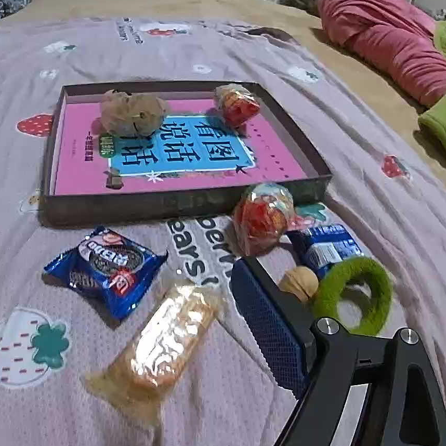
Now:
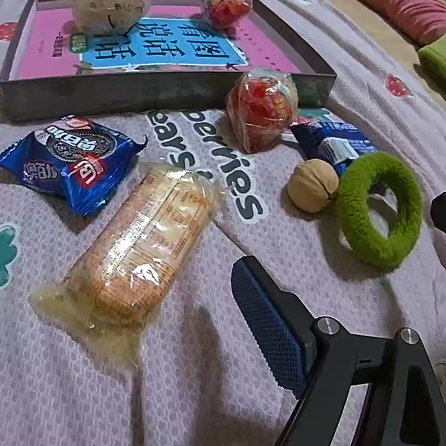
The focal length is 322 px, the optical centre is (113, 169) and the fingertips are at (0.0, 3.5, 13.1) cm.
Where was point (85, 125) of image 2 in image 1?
[118, 240]
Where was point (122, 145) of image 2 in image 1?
[148, 260]
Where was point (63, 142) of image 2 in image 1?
[102, 257]
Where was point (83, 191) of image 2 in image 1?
[119, 298]
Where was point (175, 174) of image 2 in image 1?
[188, 289]
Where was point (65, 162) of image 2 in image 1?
[105, 277]
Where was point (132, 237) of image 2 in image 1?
[156, 337]
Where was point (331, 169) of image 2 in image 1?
[313, 275]
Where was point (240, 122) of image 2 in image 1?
[243, 234]
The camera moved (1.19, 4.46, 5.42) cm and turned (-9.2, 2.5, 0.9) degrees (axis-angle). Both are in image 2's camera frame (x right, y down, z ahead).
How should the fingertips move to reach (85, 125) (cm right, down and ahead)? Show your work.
Same point in image 1: (118, 240)
Lens distortion: small
Without the rotation = (118, 240) rotated by (9.2, -2.5, -0.9) degrees = (105, 187)
Parallax in y = 187 - 125 = 62 px
Pixels from centre = 187 - 169 = 18 px
Depth = (focal length * move down - pixels from centre * move ahead) / parallax = (322 * 4.46 - 18 * 5.42) / 62 = (1436.12 - 97.56) / 62 = 1338.56 / 62 = 21.6 cm
Right of the camera = (x - centre x) * depth / focal length = (85 - 113) * 21.6 / 322 = -1.9 cm
Down from the camera = (y - centre y) * depth / focal length = (125 - 169) * 21.6 / 322 = -3.0 cm
From the fingertips = (right, down, depth) - fingertips = (-1.9, -3.0, 21.6) - (0.0, 3.5, 13.1) = (-1.9, -6.5, 8.5) cm
Would the fingertips close on that exact spot? no
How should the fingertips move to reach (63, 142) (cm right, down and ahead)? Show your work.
Same point in image 1: (102, 257)
Lens distortion: small
Without the rotation = (102, 257) rotated by (9.2, -2.5, -0.9) degrees = (89, 204)
Parallax in y = 204 - 142 = 62 px
Pixels from centre = 204 - 169 = 35 px
Depth = (focal length * move down - pixels from centre * move ahead) / parallax = (322 * 4.46 - 35 * 5.42) / 62 = (1436.12 - 189.7) / 62 = 1246.42 / 62 = 20.1 cm
Right of the camera = (x - centre x) * depth / focal length = (63 - 113) * 20.1 / 322 = -3.1 cm
Down from the camera = (y - centre y) * depth / focal length = (142 - 169) * 20.1 / 322 = -1.7 cm
From the fingertips = (right, down, depth) - fingertips = (-3.1, -1.7, 20.1) - (0.0, 3.5, 13.1) = (-3.1, -5.2, 7.0) cm
Would the fingertips close on that exact spot? no
